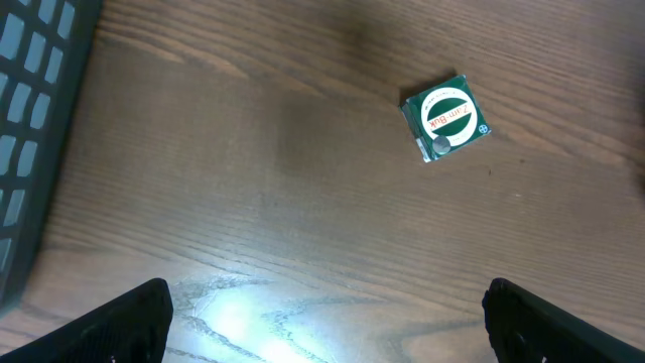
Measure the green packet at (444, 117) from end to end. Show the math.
Actual span ≈ 6.5 cm
Opposite edges: (413, 133), (476, 103)
Span in pixels = √((476 - 413)² + (133 - 103)²) = 70 px
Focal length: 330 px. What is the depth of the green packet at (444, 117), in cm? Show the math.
Depth = focal length × actual span / span in pixels = 330 × 6.5 / 70 = 30.6 cm
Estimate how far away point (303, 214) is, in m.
0.31
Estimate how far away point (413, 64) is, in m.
0.33
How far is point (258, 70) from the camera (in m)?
0.31
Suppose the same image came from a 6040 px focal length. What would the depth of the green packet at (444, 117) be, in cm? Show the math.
Depth = focal length × actual span / span in pixels = 6040 × 6.5 / 70 = 560.9 cm
